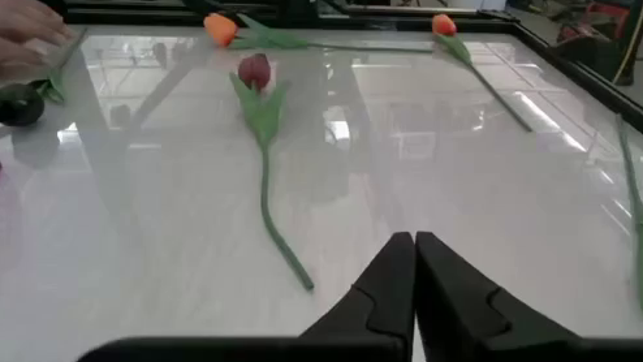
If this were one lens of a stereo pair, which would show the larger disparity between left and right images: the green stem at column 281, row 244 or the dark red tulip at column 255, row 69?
The green stem.
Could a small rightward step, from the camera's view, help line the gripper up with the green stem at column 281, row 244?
No.
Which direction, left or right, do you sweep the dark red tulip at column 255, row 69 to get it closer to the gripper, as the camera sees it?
Right.
